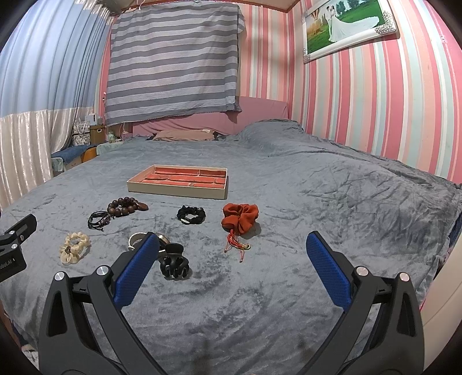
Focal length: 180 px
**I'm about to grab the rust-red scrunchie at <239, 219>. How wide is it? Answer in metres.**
0.07 m

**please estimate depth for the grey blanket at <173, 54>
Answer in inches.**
66 in

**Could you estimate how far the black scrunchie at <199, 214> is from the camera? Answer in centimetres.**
43 cm

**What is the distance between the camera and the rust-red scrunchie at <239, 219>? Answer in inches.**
14 in

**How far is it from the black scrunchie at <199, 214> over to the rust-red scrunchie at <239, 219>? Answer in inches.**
5 in

